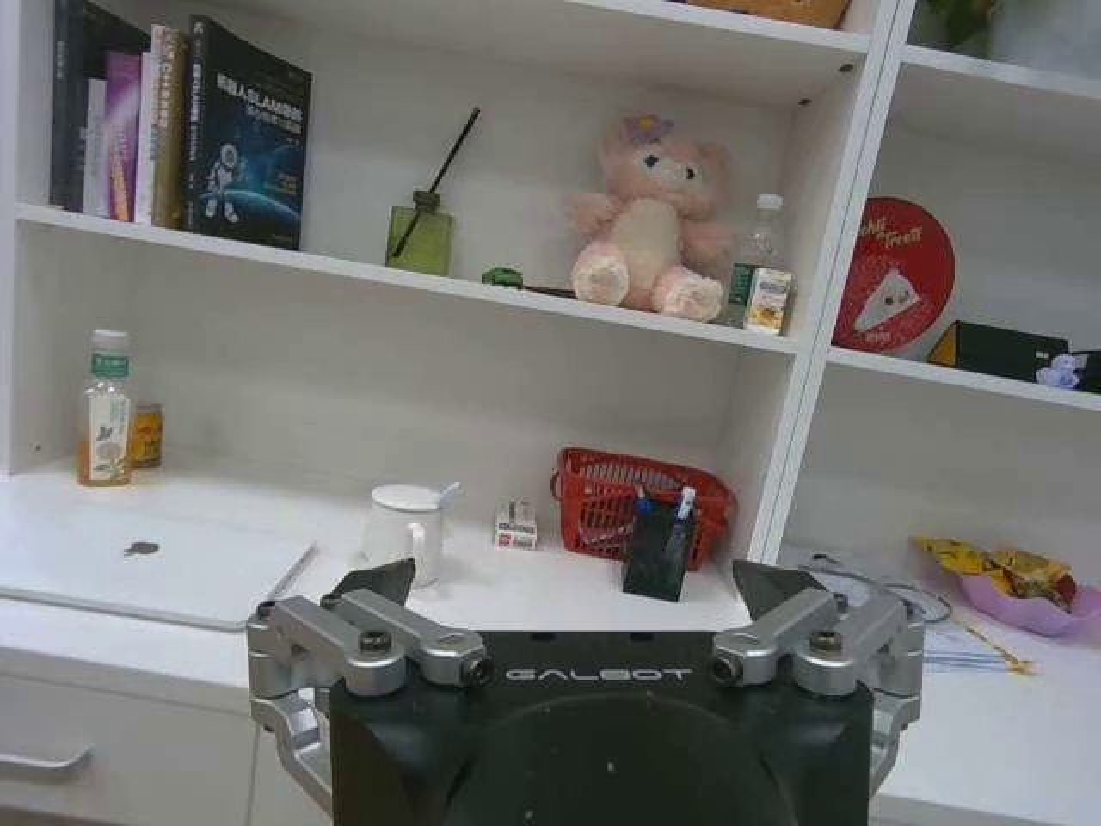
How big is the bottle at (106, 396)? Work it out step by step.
Actual span ≈ 20.2 cm
Opposite edges: (103, 486), (109, 332)
Span in the image = √((109 - 103)² + (486 - 332)²) = 154 px
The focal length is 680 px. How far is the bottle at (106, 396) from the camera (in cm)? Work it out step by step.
Depth = focal length · actual span / span in the image = 680 · 20.2 / 154 = 89.2 cm
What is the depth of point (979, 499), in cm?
108.1
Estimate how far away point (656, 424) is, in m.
1.067
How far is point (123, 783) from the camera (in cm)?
55.2
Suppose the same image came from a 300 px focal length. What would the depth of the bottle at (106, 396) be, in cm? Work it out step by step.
Depth = focal length · actual span / span in the image = 300 · 20.2 / 154 = 39.4 cm
